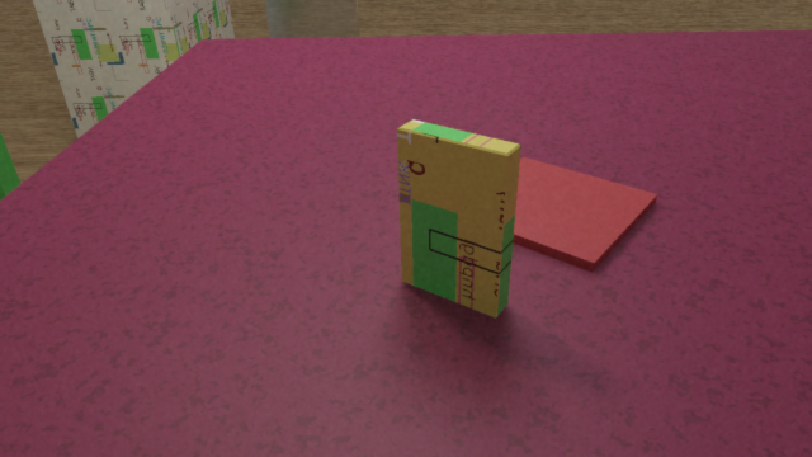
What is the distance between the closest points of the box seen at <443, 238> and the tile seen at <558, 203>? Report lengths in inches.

2 inches

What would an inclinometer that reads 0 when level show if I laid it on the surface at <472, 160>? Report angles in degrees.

90 degrees

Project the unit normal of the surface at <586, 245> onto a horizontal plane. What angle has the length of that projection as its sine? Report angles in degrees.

0 degrees

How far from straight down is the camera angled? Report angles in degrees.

59 degrees

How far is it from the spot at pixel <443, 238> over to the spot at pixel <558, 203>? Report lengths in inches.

4 inches

